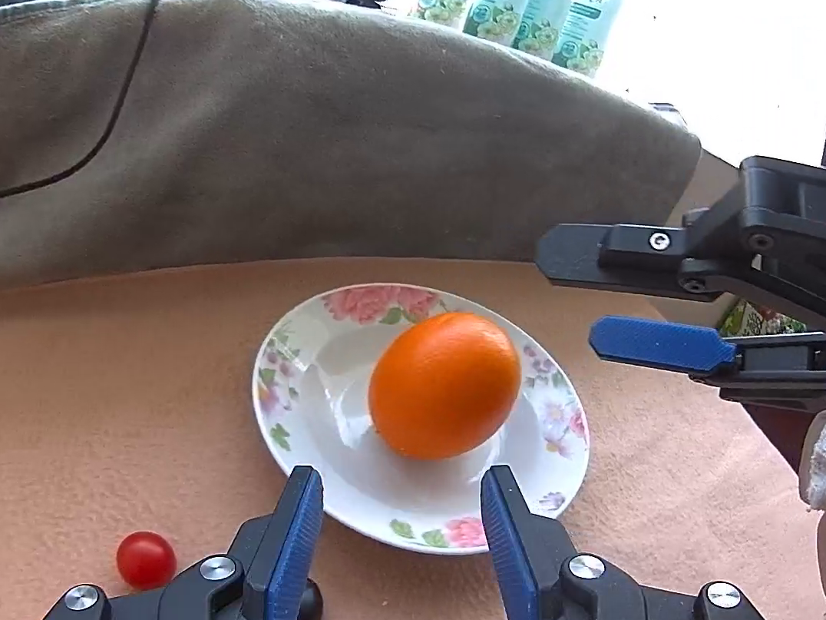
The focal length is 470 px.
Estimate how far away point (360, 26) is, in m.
0.227
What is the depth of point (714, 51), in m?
1.096
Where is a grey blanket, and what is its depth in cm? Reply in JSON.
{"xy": [258, 137], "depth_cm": 23.8}
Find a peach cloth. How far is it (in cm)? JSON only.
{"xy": [28, 399], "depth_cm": 19.4}
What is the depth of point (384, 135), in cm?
27.5
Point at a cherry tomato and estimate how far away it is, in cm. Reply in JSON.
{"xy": [146, 559], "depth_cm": 14.8}
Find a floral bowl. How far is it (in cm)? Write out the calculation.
Pixel: (553, 460)
Edges: (259, 350), (580, 488)
Size in pixels = √((580 - 259)² + (488 - 350)²) = 349 px
Physical size ≈ 17.3 cm
Depth = focal length · physical size / size in pixels = 470 · 17.3 / 349 = 23.3 cm
